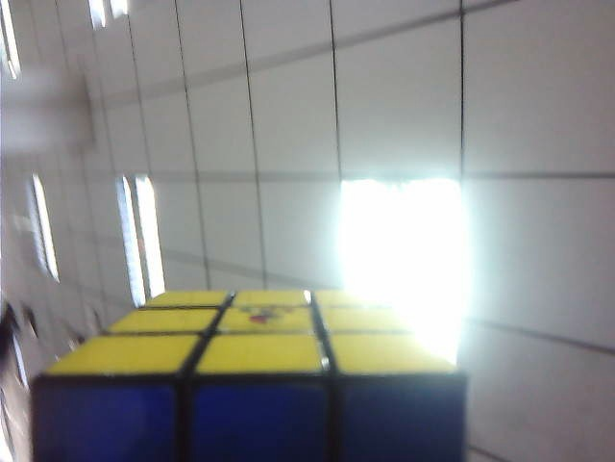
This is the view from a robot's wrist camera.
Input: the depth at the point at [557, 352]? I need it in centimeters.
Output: About 152.0 cm
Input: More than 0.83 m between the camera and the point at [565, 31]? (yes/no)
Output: Yes
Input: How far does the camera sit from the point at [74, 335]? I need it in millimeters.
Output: About 4476 mm
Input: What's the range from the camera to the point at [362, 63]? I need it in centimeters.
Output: About 177.5 cm
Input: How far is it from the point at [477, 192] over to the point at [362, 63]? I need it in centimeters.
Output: About 69.5 cm
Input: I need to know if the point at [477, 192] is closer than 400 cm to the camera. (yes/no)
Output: Yes
